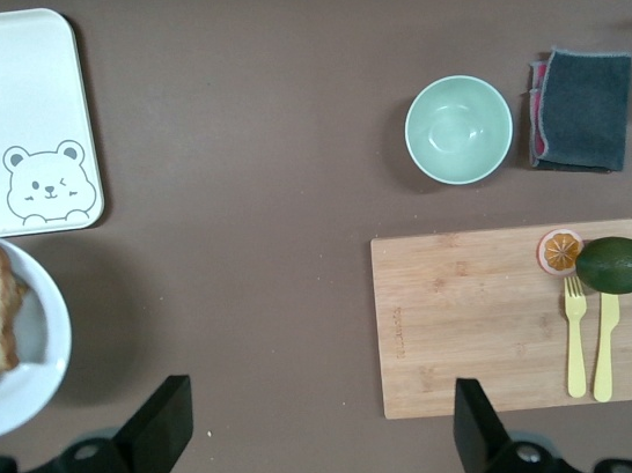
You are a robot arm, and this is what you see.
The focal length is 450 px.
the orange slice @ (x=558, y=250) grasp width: 4.7 centimetres
